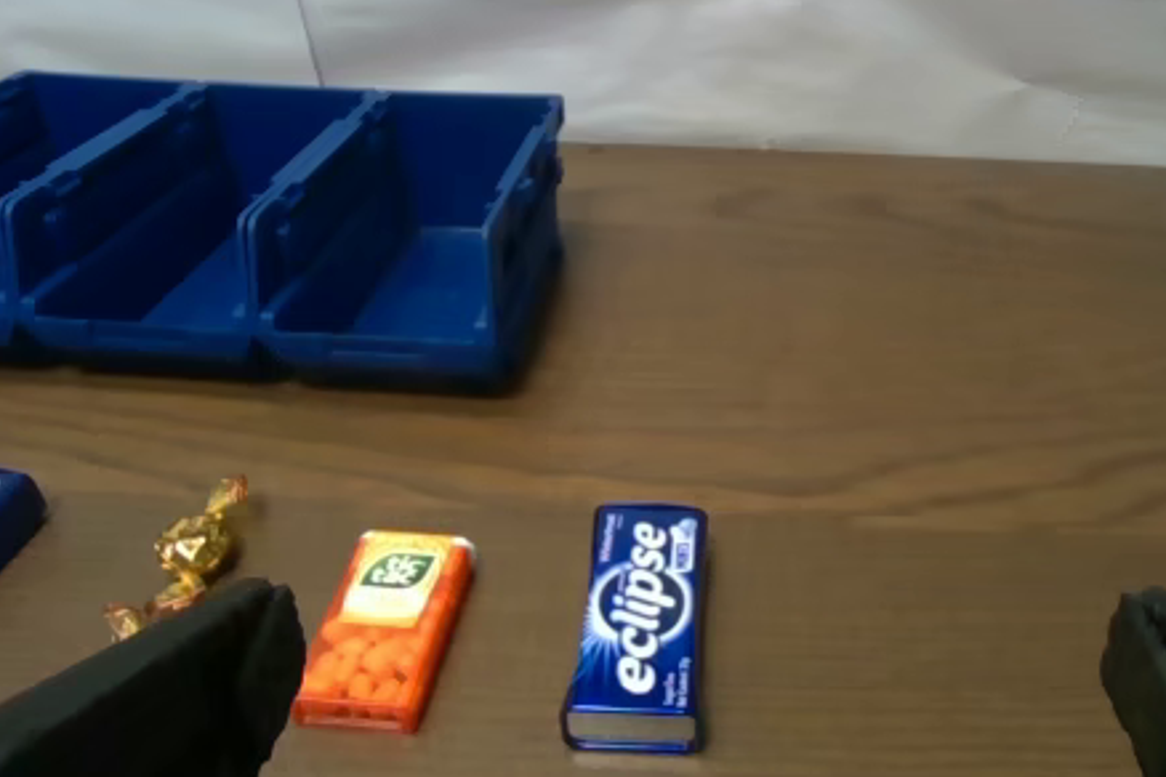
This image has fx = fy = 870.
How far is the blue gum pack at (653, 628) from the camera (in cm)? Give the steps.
Physical size ≈ 3.5 cm
Endpoints: (584, 627), (701, 630)
Size in pixels = √((701 − 584)² + (630 − 627)²) = 117 px
Distance from the camera = focal length × physical size / size in pixels = 870 × 3.5 / 117 = 26.0 cm
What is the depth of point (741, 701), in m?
0.265
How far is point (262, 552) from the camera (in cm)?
30.6
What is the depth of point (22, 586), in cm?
29.1
